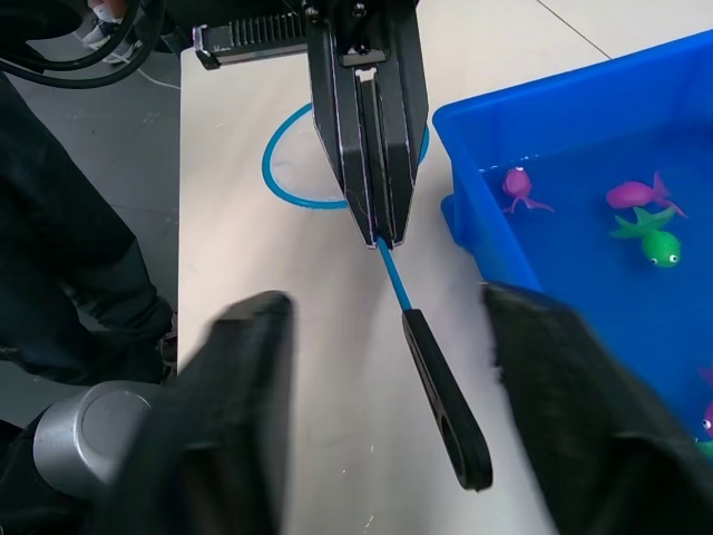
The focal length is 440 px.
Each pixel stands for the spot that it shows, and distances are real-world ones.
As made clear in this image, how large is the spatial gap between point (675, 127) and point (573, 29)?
0.573 ft

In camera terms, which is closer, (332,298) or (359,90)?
(359,90)

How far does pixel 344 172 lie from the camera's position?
131 millimetres

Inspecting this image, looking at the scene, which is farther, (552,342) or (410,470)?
(410,470)

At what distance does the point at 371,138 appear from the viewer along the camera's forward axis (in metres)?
0.13

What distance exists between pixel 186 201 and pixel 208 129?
8.9 cm

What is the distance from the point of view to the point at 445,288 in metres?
0.26

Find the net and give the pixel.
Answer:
(292,167)

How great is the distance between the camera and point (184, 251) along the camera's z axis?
32.3 centimetres

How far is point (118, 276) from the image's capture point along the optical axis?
86.4 centimetres

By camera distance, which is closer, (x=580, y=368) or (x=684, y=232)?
(x=580, y=368)

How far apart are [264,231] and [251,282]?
0.04 metres

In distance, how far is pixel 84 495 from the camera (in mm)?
302

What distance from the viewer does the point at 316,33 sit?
0.446 feet

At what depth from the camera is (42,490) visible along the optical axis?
30.2 centimetres

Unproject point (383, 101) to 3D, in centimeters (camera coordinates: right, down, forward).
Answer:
(0.8, -4.8, 13.0)

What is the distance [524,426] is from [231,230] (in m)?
0.28

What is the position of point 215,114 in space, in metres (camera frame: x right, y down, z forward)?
(-0.135, -0.143, 0.414)
